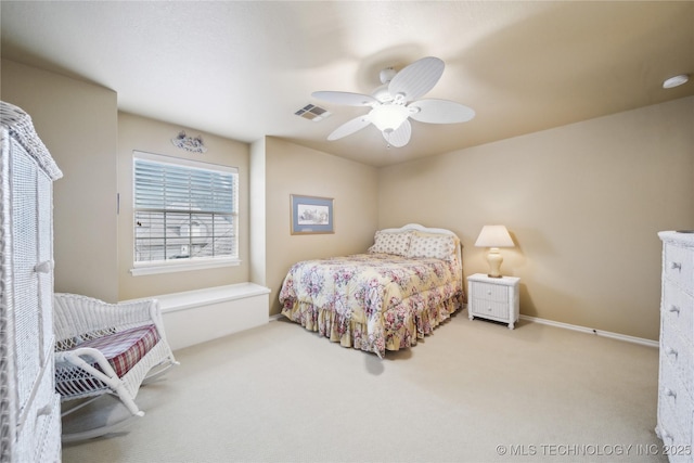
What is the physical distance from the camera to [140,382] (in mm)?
1733

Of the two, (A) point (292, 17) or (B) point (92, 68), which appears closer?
(A) point (292, 17)

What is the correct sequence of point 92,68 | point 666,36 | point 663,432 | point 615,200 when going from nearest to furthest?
point 663,432 < point 666,36 < point 92,68 < point 615,200

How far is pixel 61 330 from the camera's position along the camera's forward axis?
1833 millimetres

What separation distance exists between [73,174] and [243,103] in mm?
1441

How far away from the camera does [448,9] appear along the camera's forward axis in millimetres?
1450

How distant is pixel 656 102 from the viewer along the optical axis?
2537 millimetres

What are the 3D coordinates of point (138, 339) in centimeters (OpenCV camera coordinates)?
(-143, 74, 183)

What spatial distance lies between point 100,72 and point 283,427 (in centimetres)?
279

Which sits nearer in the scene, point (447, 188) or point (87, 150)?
point (87, 150)

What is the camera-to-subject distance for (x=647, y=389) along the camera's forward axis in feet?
6.20

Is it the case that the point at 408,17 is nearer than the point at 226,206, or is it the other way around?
the point at 408,17

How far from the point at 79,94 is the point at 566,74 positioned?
379 centimetres

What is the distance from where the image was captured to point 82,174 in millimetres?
2107

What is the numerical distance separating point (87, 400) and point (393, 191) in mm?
4385

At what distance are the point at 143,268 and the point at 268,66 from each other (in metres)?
2.40

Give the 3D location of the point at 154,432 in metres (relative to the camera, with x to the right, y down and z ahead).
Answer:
(-1.13, 1.17, 1.57)

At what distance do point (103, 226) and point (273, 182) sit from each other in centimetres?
177

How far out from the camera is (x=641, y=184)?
105 inches

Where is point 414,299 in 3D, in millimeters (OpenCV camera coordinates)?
(700, 705, 2764)

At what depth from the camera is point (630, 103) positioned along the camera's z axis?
2547mm

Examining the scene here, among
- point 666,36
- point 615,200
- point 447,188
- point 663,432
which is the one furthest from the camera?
point 447,188

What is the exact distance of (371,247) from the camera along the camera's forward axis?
4617 millimetres
